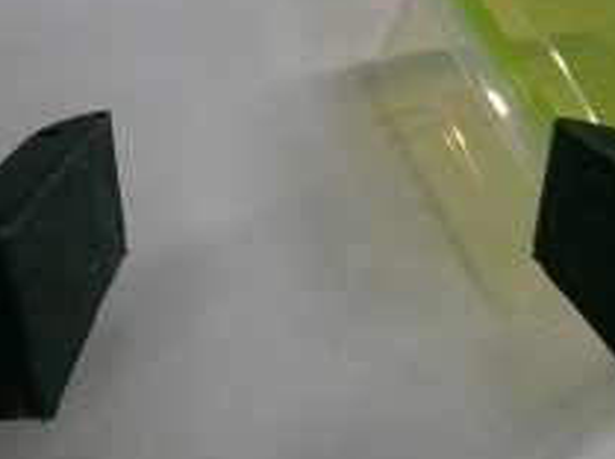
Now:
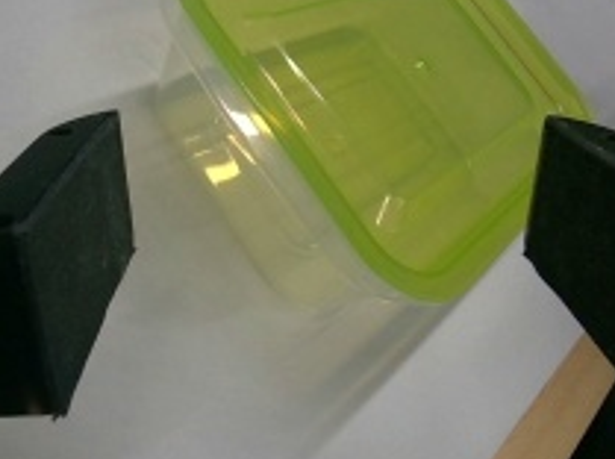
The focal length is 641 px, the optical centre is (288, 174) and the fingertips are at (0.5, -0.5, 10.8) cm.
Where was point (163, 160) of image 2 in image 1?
[380, 141]
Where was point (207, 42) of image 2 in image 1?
[459, 1]
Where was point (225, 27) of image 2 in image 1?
out of view
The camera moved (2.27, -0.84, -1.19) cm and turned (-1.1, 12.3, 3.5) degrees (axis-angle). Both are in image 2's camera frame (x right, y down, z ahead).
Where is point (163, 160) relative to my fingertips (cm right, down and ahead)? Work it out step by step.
Same point in image 1: (380, 141)
Lens distortion: small
Corrected for the turn = (380, 141) rotated by (1.1, -12.3, -3.5) degrees = (239, 128)
Shift in x = 239 − 163 = 76 px
Pixels from centre = 239 − 288 = -49 px
Depth = (focal length × move right − pixels from centre × move ahead) ÷ shift = (641 × 2.27 − (-49) × (-1.19)) ÷ 76 = (1455.07 − 58.31) ÷ 76 = 1396.76 ÷ 76 = 18.4 cm
Right of the camera = (x − centre x) × depth ÷ focal length = (163 − 288) × 18.4 ÷ 641 = -3.6 cm
Down from the camera = (y − centre y) × depth ÷ focal length = (160 − 174) × 18.4 ÷ 641 = -0.4 cm
Offset = (right, down, depth) − fingertips = (-3.6, -0.4, 18.4) − (0.5, -0.5, 10.8) = (-4.1, 0.1, 7.6) cm
Between the fingers? no
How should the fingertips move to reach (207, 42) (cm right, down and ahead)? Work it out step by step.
Same point in image 1: (459, 1)
Lens distortion: small
Corrected for the turn = (459, 1) rotated by (1.1, -12.3, -3.5) degrees = (307, -12)
Shift in x = 307 − 207 = 100 px
Pixels from centre = 307 − 288 = 19 px
Depth = (focal length × move right − pixels from centre × move ahead) ÷ shift = (641 × 2.27 − 19 × (-1.19)) ÷ 100 = (1455.07 − (-22.61)) ÷ 100 = 1477.68 ÷ 100 = 14.8 cm
Right of the camera = (x − centre x) × depth ÷ focal length = (207 − 288) × 14.8 ÷ 641 = -1.9 cm
Down from the camera = (y − centre y) × depth ÷ focal length = (42 − 174) × 14.8 ÷ 641 = -3.0 cm
Offset = (right, down, depth) − fingertips = (-1.9, -3.0, 14.8) − (0.5, -0.5, 10.8) = (-2.4, -2.5, 4.0) cm
Between the fingers? no
